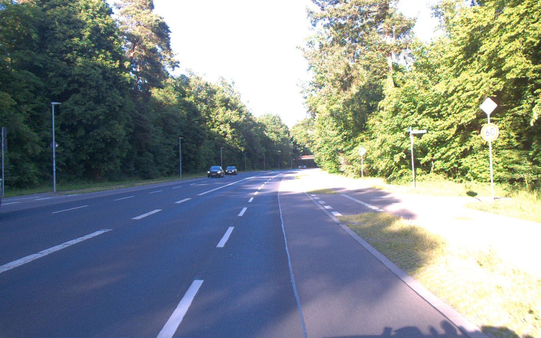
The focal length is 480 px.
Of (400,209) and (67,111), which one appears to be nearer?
(400,209)

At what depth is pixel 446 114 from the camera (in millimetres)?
27028

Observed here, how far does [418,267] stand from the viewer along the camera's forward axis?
24.0ft

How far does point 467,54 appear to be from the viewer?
26150 mm

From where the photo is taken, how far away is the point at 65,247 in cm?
893

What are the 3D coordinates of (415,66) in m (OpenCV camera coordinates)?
(10.24, -6.88, 33.42)

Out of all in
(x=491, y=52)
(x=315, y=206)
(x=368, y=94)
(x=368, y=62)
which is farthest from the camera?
(x=368, y=94)

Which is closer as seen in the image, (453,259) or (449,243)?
(453,259)

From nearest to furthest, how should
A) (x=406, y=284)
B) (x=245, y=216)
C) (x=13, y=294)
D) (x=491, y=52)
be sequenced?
(x=13, y=294) < (x=406, y=284) < (x=245, y=216) < (x=491, y=52)

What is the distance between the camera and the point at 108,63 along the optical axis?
123 feet

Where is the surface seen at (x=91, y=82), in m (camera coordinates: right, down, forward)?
(-13.36, -6.15, 35.77)

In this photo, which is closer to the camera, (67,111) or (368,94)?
(67,111)

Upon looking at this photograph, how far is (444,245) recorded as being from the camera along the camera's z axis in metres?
8.87

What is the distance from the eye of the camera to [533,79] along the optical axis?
84.8 ft

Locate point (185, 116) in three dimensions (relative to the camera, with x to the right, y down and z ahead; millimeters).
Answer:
(-12498, -7418, 70347)

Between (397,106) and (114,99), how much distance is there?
22.3 m

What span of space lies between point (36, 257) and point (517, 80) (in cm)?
2693

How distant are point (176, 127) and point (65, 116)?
107ft

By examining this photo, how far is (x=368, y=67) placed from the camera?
40.1m

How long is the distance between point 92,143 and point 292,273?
35.1 metres

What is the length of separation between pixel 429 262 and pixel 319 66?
3381 cm

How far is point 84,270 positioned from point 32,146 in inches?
1036

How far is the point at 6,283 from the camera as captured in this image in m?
6.26
